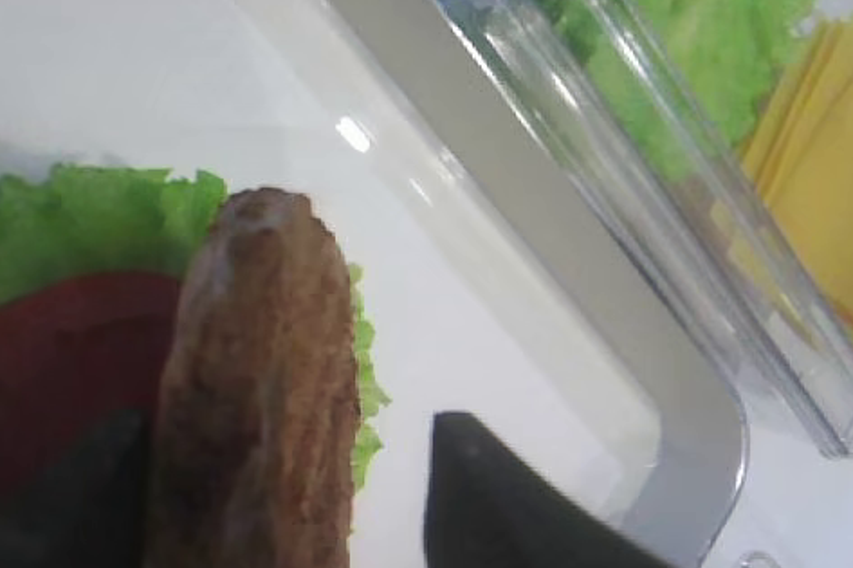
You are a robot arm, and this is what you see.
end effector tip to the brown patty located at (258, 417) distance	1.7 centimeters
